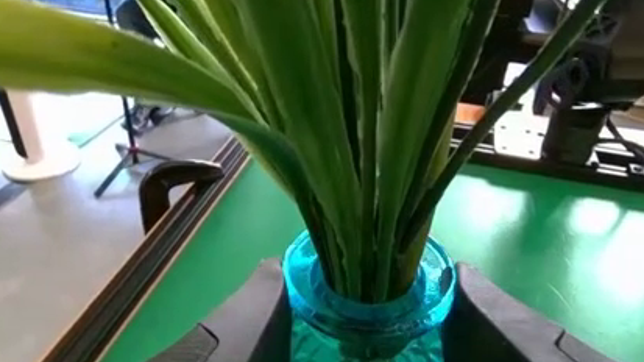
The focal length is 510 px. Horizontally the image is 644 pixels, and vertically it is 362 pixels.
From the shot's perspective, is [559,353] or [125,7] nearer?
[559,353]

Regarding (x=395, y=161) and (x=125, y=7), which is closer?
(x=395, y=161)

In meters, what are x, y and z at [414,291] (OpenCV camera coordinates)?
(0.018, 0.021, 0.097)

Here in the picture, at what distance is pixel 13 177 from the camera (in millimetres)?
1985

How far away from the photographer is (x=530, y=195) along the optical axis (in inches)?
21.47

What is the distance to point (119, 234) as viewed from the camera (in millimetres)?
1754

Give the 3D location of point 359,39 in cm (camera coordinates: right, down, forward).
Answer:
(0.5, -2.0, 7.2)

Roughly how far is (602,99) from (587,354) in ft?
1.774

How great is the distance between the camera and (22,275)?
61.64 inches

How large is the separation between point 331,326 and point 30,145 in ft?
7.394

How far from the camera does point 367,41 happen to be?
2.86 inches

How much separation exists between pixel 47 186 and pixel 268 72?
7.170 ft

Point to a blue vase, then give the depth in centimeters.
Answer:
(365,361), 9.5 centimeters

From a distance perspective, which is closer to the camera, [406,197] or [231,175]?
[406,197]

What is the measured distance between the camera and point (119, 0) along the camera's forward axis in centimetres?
231.1

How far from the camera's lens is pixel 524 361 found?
6.6 centimetres

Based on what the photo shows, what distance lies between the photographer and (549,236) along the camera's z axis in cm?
48.9

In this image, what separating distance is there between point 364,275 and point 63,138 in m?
2.417
